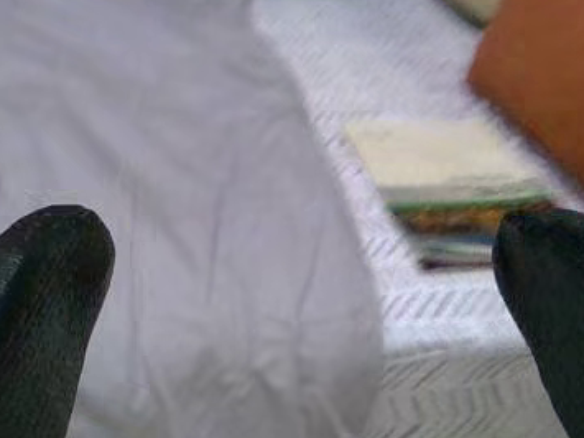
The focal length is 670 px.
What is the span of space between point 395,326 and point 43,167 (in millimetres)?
365

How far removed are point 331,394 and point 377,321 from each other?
0.239ft

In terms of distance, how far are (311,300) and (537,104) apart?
0.431 metres

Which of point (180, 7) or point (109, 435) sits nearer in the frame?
point (109, 435)

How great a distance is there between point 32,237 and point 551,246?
6.8 cm

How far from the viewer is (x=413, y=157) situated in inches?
31.67

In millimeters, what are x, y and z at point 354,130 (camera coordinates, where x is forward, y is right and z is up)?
(844, 78, 111)

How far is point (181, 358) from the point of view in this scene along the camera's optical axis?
53.7 centimetres

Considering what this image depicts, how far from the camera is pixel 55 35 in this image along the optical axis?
0.940 metres

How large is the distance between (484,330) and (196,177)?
31.9 cm

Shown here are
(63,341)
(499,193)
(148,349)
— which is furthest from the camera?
(499,193)

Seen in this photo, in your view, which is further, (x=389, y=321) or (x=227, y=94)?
(x=227, y=94)

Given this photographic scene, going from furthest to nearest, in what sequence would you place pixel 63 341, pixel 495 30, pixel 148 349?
pixel 495 30, pixel 148 349, pixel 63 341

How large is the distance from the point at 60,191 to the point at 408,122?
1.508ft

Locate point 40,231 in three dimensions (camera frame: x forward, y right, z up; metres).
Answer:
(0.087, -0.033, -0.002)

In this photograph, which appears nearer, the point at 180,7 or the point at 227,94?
the point at 227,94

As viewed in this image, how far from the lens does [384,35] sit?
112.3 centimetres

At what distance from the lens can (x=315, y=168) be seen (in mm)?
760

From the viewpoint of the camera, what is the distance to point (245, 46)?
3.136 feet

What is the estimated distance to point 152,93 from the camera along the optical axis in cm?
83.7

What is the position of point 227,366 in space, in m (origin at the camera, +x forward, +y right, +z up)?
(0.544, -0.052, -0.119)

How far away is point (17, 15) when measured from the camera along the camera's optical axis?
38.28 inches

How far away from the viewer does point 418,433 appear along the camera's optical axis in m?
0.626
